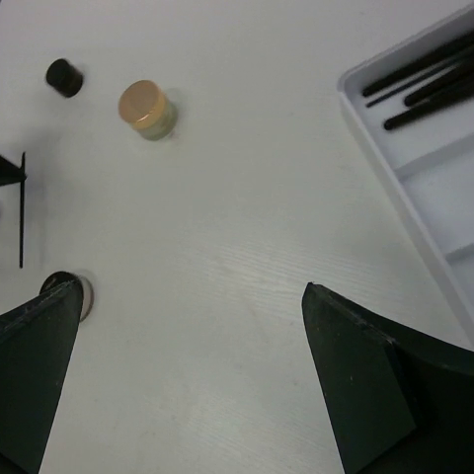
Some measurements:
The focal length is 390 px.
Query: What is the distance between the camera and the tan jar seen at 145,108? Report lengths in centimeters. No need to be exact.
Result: Somewhere near 44 cm.
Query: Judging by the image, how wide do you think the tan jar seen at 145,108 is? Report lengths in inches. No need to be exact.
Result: About 3 in.
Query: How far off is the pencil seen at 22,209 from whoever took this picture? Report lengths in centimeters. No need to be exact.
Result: Approximately 55 cm.
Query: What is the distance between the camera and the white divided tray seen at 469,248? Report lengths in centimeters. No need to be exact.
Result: Somewhere near 30 cm.
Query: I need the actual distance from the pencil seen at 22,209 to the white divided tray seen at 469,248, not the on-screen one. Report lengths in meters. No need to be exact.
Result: Just about 0.52 m.
